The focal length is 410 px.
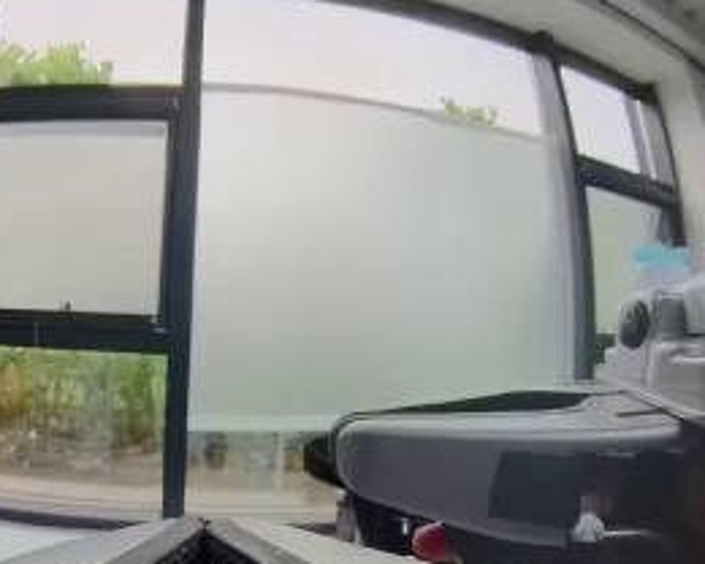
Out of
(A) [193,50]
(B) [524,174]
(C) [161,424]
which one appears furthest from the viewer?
(B) [524,174]

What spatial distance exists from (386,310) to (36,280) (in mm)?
1243

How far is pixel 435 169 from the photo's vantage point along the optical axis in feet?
5.497

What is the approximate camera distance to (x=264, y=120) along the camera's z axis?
1.427m

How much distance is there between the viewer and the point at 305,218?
1437mm

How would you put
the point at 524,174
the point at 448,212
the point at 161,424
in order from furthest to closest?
the point at 524,174
the point at 448,212
the point at 161,424

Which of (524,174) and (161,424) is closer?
(161,424)

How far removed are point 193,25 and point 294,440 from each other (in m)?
1.566

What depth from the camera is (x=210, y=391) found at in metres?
1.239

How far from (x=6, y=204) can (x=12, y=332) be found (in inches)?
19.36

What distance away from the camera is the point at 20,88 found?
42.15 inches

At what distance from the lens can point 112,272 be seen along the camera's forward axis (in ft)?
3.963

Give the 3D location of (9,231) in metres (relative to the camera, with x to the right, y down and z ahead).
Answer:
(-1.155, -0.210, 1.082)

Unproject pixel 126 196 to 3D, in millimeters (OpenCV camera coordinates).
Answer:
(-756, -317, 1257)

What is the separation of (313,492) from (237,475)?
0.281 meters

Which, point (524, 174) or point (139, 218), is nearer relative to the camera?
point (139, 218)

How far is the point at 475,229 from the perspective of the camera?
1716mm

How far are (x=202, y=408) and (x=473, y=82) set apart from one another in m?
1.752

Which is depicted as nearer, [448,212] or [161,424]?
[161,424]

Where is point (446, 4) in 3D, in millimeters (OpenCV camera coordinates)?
(489, -1233, 1778)

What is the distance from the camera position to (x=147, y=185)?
1.291 m

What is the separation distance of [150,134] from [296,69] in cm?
60.8

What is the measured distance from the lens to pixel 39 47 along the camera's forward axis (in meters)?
1.155
